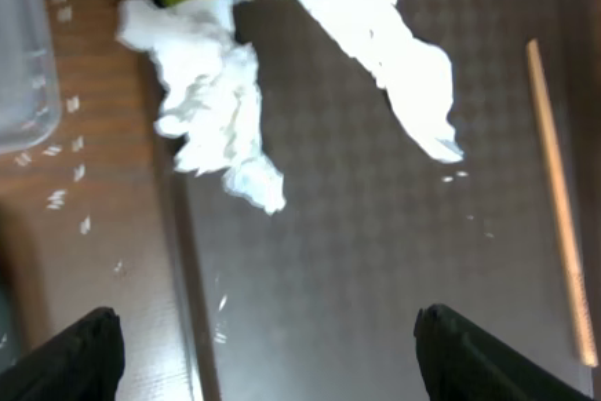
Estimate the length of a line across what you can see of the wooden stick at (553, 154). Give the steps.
Physical size ≈ 24.6 cm
Endpoints: (533, 40), (590, 366)
Apparent size = √((590 - 533)² + (366 - 40)²) = 331 px
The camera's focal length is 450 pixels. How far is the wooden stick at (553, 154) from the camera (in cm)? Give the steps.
Depth = focal length · physical size / apparent size = 450 · 24.6 / 331 = 33.4 cm
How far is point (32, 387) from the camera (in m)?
0.06
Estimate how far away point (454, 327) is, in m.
0.08
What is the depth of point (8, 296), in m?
0.23
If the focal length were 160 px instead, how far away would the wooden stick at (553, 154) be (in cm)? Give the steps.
Depth = focal length · physical size / apparent size = 160 · 24.6 / 331 = 11.9 cm
